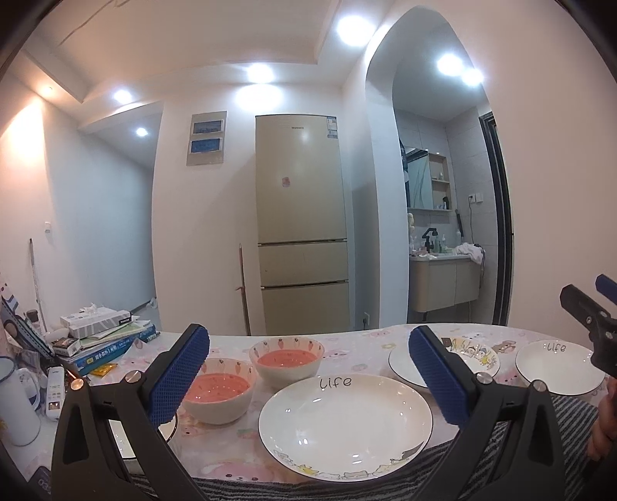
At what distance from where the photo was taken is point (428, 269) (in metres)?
1.566

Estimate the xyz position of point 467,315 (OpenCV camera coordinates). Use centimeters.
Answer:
(166.0, 60.0, 199.9)

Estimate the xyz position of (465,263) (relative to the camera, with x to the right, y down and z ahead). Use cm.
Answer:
(131.4, 5.1, 164.8)

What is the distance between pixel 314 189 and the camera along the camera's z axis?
4.430ft

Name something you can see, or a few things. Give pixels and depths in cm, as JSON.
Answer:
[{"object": "refrigerator", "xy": [303, 227], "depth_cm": 135.0}, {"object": "table", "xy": [347, 342], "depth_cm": 51.9}]

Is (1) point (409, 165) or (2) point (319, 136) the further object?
(1) point (409, 165)

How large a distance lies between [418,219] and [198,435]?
2.242m

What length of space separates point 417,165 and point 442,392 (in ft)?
7.990

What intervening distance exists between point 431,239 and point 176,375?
89.34 inches

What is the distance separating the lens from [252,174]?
175.5 centimetres

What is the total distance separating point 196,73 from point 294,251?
1803 mm

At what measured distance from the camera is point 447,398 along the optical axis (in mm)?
65

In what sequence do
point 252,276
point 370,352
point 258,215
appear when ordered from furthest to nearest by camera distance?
1. point 252,276
2. point 258,215
3. point 370,352

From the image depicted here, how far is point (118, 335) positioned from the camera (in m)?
0.385

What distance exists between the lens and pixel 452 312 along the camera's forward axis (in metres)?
2.135

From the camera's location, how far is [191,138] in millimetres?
1653

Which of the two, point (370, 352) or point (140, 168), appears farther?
point (140, 168)

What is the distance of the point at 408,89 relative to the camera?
64.54 inches
